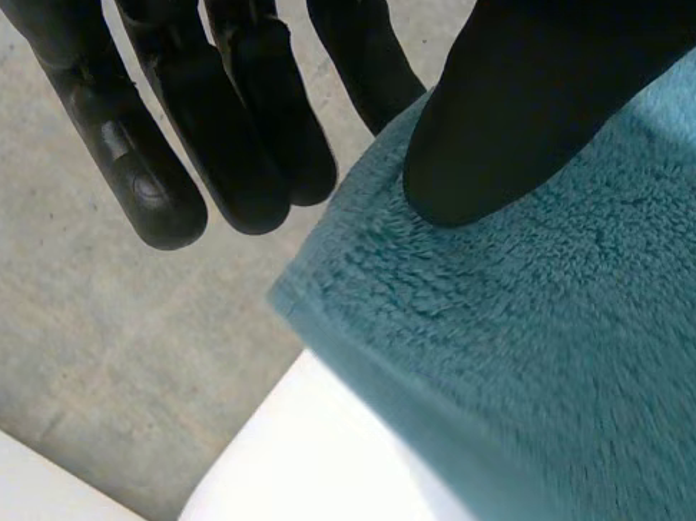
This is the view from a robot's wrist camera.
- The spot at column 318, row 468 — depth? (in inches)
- 13.4 in.
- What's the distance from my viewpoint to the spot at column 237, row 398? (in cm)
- 50.9 cm.
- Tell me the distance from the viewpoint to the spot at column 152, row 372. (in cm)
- 49.0 cm.
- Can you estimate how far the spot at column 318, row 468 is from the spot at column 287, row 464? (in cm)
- 5.0 cm.
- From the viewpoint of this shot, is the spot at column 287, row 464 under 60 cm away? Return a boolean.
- True
